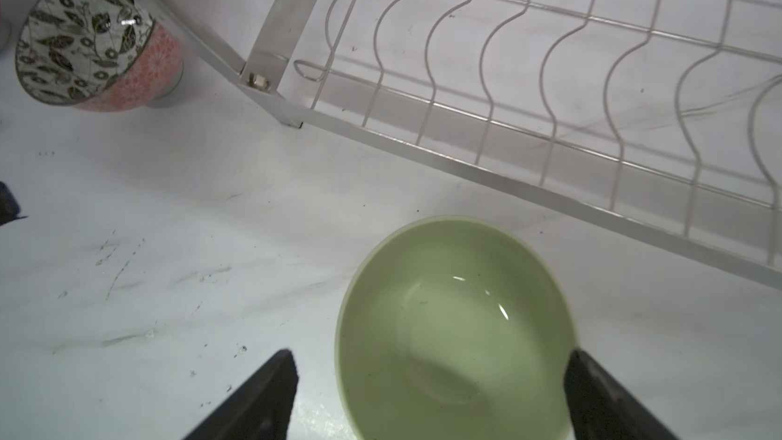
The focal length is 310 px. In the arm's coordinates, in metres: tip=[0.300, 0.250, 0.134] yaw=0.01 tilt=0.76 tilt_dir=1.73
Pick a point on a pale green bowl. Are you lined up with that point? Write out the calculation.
Pale green bowl: at (453, 340)
Where the gripper would land if lowered straight down: (450, 321)
Offset right in the picture: about 0.002 m
Offset up in the picture: about -0.011 m
Picture right, in the arm's axes = (cos(yaw), sin(yaw)) = (cos(0.01), sin(0.01)) = (1.000, 0.010)
Picture up, in the arm's axes = (-sin(yaw), cos(yaw)) = (-0.010, 1.000)
Move = offset right * picture right + offset up * picture up = 0.002 * (1.000, 0.010) + (-0.011) * (-0.010, 1.000) = (0.002, -0.011) m
New position = tip + move = (0.300, 0.250) + (0.002, -0.011) = (0.302, 0.239) m
Distance to move = sqrt(0.002^2 + (-0.011)^2) = 0.011 m
Lined up (within 0.02 m)? 0.011 < 0.02, so yes
